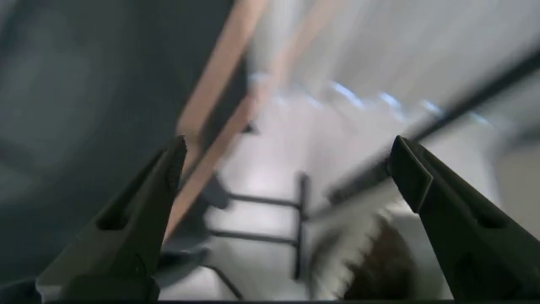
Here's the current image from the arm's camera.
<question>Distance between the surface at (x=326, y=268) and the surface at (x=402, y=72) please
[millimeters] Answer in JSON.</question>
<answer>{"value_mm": 821}</answer>
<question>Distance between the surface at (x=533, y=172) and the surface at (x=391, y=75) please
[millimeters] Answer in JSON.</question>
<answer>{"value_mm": 700}</answer>
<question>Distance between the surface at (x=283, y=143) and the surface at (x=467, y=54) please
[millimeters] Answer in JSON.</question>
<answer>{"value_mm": 737}</answer>
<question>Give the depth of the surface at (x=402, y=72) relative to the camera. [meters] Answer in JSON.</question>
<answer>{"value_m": 1.080}</answer>
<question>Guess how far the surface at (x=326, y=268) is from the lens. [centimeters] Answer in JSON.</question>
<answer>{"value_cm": 71.9}</answer>
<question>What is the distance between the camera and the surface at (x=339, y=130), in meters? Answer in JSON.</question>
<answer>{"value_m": 1.241}</answer>
